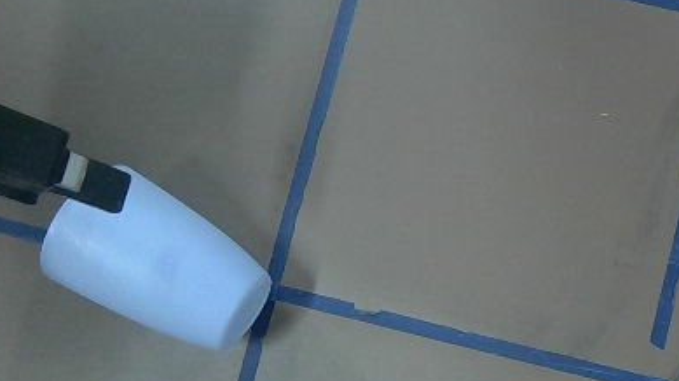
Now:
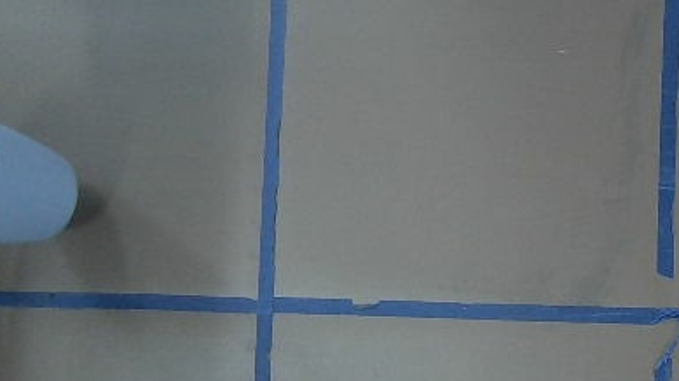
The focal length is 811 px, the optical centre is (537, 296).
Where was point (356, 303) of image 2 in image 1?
[358, 308]
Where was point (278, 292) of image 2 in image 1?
[284, 282]
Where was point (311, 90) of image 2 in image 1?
[359, 96]
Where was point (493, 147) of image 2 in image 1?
[520, 189]
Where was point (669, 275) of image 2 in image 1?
[660, 346]
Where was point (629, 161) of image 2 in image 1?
[646, 231]
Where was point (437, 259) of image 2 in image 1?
[444, 283]
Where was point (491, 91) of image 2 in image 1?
[530, 136]
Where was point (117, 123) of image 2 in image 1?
[165, 85]
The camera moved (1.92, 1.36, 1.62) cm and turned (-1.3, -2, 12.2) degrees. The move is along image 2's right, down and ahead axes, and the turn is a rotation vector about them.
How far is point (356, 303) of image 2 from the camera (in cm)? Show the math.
Match in image 1: (358, 308)
Lens distortion: small
With the camera's turn undone = (358, 308) rotated by (1.3, 2, -12.2) degrees = (392, 324)
Parallax in x = 392 − 356 = 36 px
Pixels from centre = 392 − 537 = -145 px
Depth = (focal length × move right − pixels from centre × move ahead) / parallax = (811 × 1.92 − (-145) × 1.62) / 36 = (1557.12 − (-234.9)) / 36 = 1792.02 / 36 = 49.8 cm
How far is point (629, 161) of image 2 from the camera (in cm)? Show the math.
Match in image 1: (646, 231)
Lens distortion: small
With the camera's turn undone = (646, 231) rotated by (1.3, 2, -12.2) degrees = (657, 187)
Parallax in x = 657 − 629 = 28 px
Pixels from centre = 657 − 537 = 120 px
Depth = (focal length × move right − pixels from centre × move ahead) / parallax = (811 × 1.92 − 120 × 1.62) / 28 = (1557.12 − 194.4) / 28 = 1362.72 / 28 = 48.7 cm
